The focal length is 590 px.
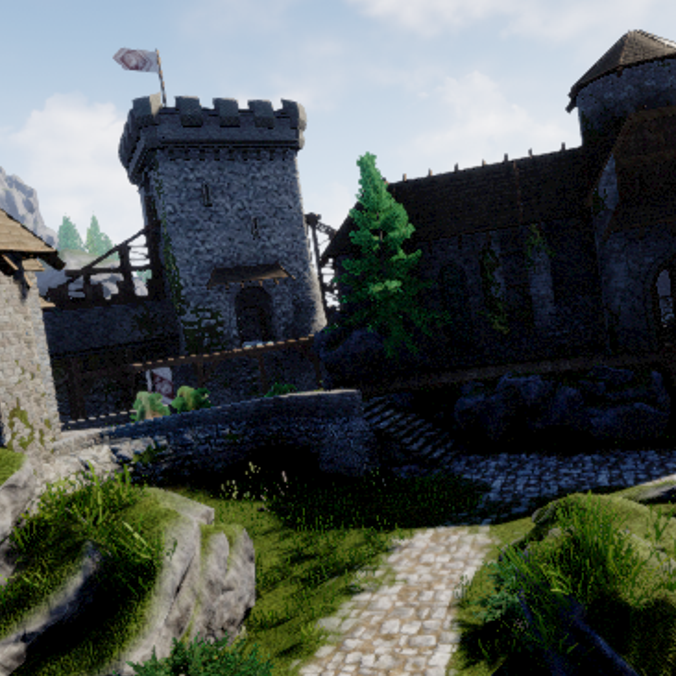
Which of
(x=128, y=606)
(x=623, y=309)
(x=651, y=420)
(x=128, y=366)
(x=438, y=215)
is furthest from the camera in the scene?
(x=128, y=366)

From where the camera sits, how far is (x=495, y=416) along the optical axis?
1978cm

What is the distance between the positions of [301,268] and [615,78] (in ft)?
83.4

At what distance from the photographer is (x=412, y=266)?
25.4 meters

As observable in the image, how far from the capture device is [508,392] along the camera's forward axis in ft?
64.8

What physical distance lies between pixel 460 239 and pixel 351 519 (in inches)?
595

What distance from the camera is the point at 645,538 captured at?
954cm

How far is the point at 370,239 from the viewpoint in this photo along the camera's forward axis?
2466 centimetres

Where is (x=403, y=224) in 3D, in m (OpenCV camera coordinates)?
(2.91, -4.94, 25.21)

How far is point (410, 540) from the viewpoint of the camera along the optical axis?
1322 cm

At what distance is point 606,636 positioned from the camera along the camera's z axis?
19.8ft

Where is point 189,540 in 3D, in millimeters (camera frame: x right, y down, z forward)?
(-2225, 3074, 9395)

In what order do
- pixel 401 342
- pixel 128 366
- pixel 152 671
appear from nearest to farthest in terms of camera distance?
pixel 152 671 < pixel 401 342 < pixel 128 366

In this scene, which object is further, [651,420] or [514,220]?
[514,220]

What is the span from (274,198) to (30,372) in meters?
29.8

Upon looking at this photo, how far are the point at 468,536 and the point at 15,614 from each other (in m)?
8.49

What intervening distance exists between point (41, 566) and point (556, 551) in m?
6.92

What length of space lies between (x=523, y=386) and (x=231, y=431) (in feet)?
32.6

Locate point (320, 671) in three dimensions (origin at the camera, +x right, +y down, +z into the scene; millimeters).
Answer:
(-204, 4635, 8461)

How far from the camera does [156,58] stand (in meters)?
41.2

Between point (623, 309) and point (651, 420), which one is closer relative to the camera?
point (651, 420)

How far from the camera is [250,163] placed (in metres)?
42.6

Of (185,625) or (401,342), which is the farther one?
(401,342)
